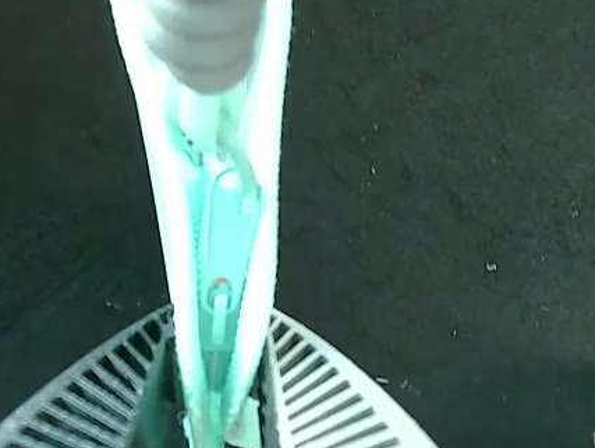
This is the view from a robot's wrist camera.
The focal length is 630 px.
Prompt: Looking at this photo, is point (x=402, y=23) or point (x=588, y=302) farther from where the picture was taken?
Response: Point (x=402, y=23).

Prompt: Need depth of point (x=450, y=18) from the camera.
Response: Roughly 35.9 centimeters.

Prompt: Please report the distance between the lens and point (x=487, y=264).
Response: Roughly 31.4 centimeters.

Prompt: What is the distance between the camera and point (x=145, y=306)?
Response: Roughly 31.4 centimeters.

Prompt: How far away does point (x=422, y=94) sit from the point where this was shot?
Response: Roughly 34.6 centimeters.

